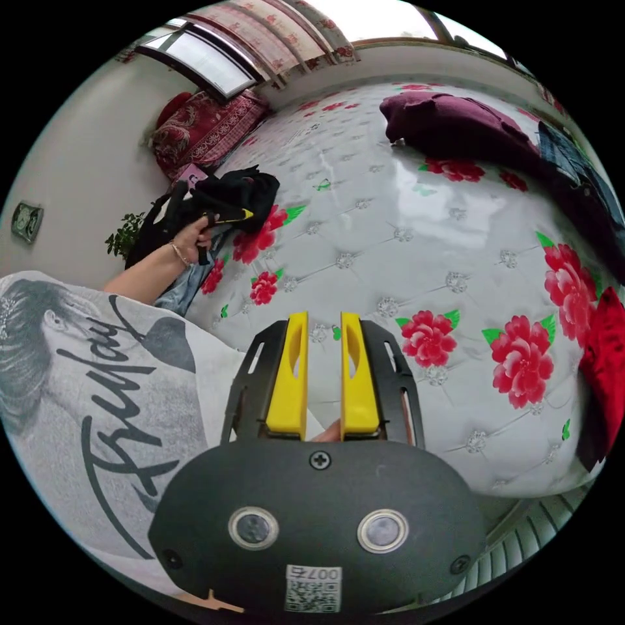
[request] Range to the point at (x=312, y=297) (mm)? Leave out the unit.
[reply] 390
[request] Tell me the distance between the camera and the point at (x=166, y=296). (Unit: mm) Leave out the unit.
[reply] 658
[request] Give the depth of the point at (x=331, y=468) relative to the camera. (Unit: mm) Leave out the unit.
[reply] 43
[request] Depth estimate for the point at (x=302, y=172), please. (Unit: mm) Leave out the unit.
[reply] 558
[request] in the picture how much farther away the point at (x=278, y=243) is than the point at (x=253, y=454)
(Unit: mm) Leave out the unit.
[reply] 443
